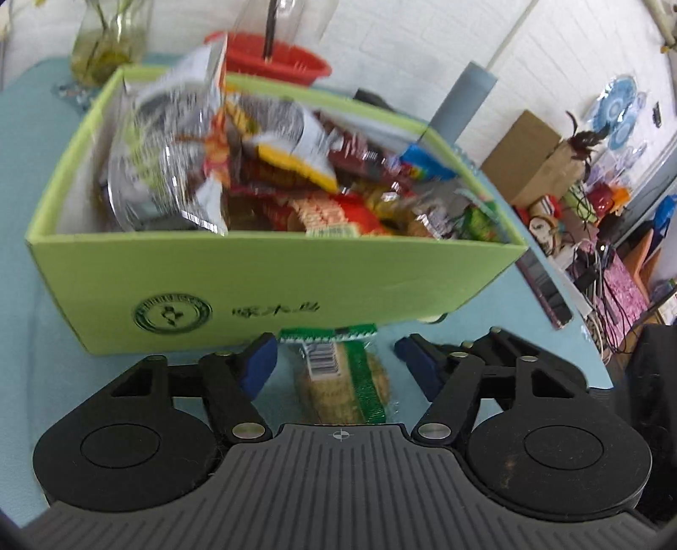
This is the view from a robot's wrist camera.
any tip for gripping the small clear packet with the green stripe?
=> Grip gently, contents may crumble.
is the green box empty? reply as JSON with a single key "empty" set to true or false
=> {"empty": false}
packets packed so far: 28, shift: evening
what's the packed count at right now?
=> 28 packets
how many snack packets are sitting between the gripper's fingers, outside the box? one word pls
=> One
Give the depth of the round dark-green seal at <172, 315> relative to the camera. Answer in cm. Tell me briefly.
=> Somewhere near 12.2cm.
